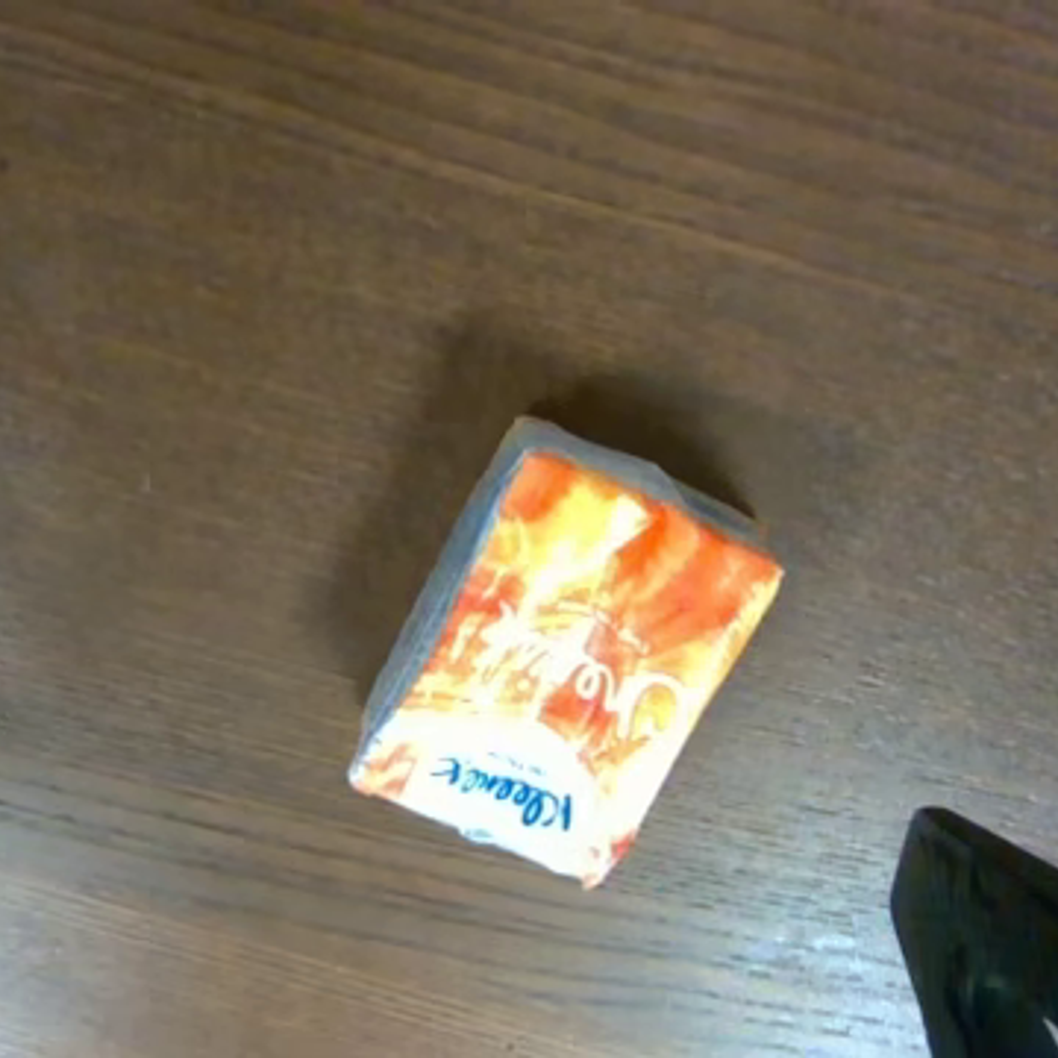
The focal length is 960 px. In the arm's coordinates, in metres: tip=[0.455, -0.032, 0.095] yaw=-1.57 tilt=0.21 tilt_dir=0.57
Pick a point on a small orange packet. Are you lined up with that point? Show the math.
Small orange packet: at (601, 586)
Going straight down, the gripper lands at: (477, 607)
Error right in the image ≈ 0.021 m
Error up in the image ≈ 0.004 m
Image right, in the arm's axes = (cos(yaw), sin(yaw)) = (cos(-1.57), sin(-1.57)) = (0.001, -1.000)
Image up, in the arm's axes = (-sin(yaw), cos(yaw)) = (1.000, 0.001)
Move = error right × image right + error up × image up = 0.021 × (0.001, -1.000) + 0.004 × (1.000, 0.001) = (0.004, -0.021) m
Target = tip + move = (0.455, -0.032) + (0.004, -0.021) = (0.459, -0.053) m
Distance to move = √(0.004² + (-0.021)²) = 0.021 m
Lined up (within 0.02 m)? 0.021 ≥ 0.02, so no
